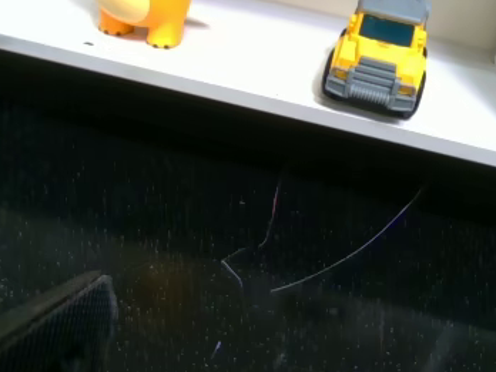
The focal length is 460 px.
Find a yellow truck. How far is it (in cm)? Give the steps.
Location: (376, 60)
Edge pixels: (343, 32), (426, 54)
Apparent span = sqrt((426 - 343)**2 + (54 - 32)**2) = 86 px
Actual span ~ 5.2 cm
Depth = focal length * actual span / apparent span = 460 * 5.2 / 86 = 27.8 cm
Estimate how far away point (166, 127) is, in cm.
41.9
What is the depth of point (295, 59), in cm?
35.5
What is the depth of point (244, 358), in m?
0.250
